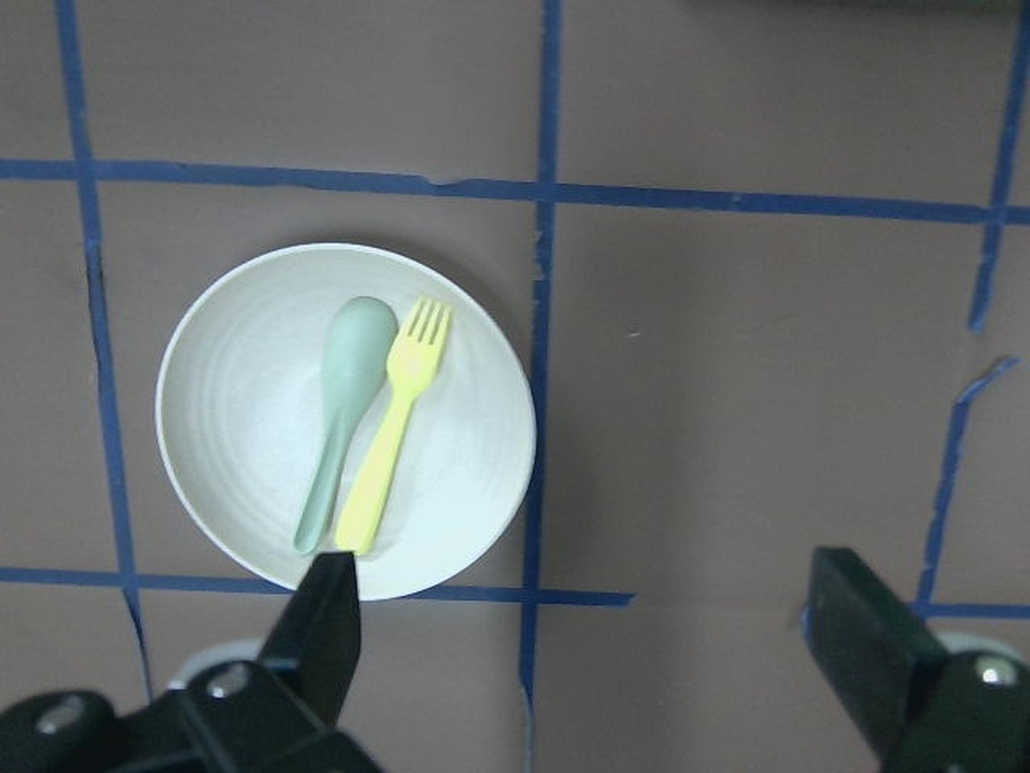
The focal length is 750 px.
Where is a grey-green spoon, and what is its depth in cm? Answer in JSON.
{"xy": [362, 329], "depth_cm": 40.1}
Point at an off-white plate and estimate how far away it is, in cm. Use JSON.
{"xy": [237, 409], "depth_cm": 42.2}
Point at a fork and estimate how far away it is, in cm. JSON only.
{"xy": [412, 361], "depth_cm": 40.2}
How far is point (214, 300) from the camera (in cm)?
39.1
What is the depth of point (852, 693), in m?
0.126
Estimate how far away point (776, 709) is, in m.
0.481
